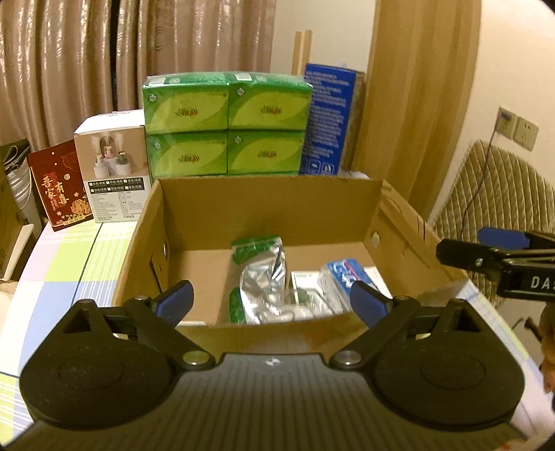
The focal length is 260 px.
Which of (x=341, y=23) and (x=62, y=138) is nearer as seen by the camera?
(x=341, y=23)

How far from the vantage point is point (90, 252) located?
365mm

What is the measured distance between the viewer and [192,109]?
35.7 cm

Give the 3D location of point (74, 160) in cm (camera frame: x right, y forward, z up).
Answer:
(-34.5, 34.3, 10.6)

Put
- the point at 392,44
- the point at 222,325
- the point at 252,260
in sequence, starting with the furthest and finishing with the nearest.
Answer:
1. the point at 392,44
2. the point at 252,260
3. the point at 222,325

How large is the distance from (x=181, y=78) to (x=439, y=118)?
31.47 inches

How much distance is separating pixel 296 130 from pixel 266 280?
25.7cm

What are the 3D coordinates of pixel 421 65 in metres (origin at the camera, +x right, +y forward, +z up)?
(0.430, 0.556, 0.451)

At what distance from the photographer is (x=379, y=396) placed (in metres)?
0.045

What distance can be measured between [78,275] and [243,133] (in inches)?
14.12

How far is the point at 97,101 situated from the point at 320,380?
1.492 metres

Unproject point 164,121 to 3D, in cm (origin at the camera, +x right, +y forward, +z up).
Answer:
(-16.8, 35.6, 15.4)

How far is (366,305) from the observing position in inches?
4.50

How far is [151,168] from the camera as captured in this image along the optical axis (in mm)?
397

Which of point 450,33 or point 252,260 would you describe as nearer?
point 252,260

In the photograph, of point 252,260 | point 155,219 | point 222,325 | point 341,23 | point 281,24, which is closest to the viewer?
point 222,325

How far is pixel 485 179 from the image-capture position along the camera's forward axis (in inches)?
25.38

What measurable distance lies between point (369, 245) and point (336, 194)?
0.401 feet

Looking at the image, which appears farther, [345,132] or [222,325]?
[345,132]

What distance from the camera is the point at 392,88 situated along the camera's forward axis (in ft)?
1.899

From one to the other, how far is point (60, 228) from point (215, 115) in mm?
378

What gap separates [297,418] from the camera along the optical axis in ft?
0.134

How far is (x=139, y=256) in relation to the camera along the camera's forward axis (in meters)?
0.226
